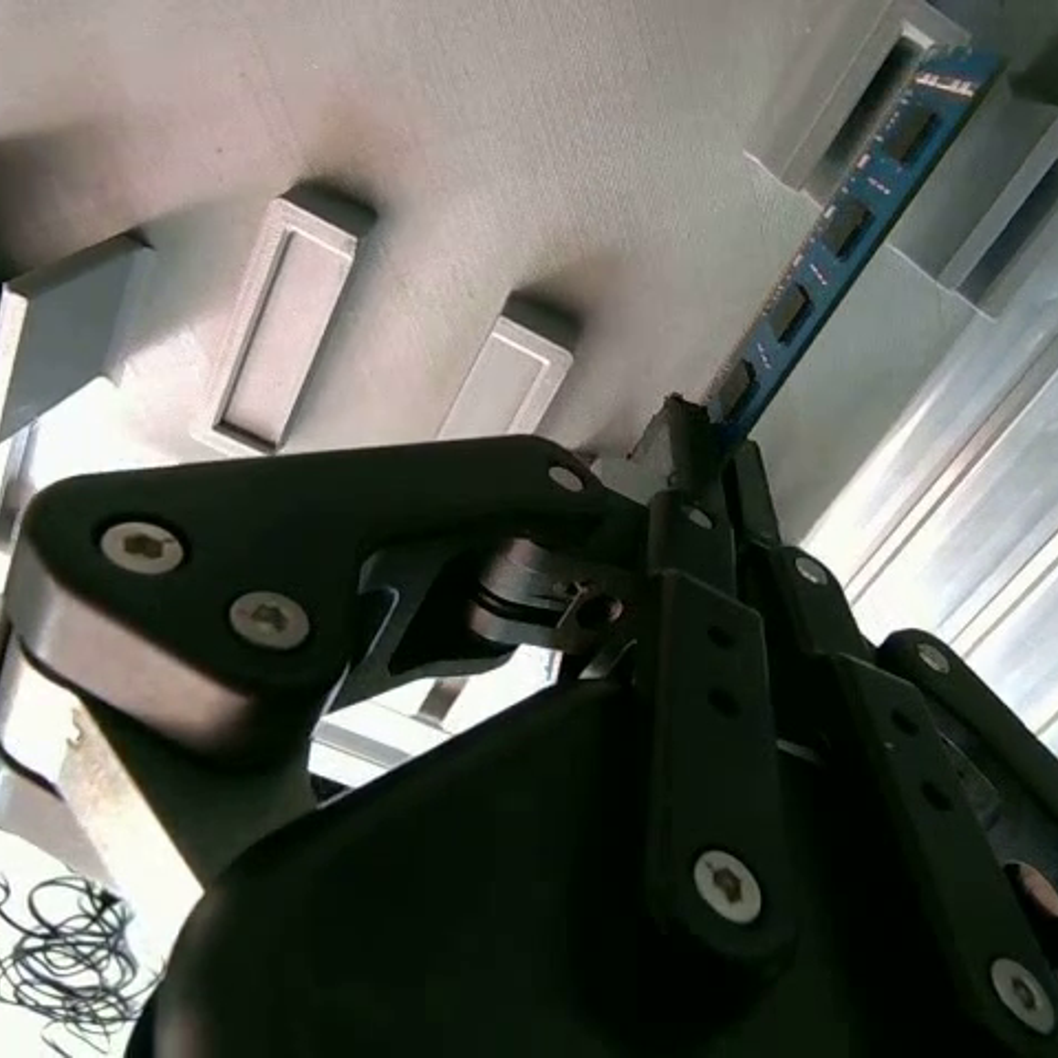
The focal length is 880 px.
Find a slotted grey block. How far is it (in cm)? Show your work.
Pixel: (60, 318)
Opposite edges: (12, 434), (86, 251)
Apparent span = sqrt((86 - 12)^2 + (434 - 251)^2) = 197 px
True span ≈ 3.8 cm
Depth = focal length * true span / apparent span = 880 * 3.8 / 197 = 17.0 cm
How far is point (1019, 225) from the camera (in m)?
0.158
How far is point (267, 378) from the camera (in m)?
0.185
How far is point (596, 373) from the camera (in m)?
0.195
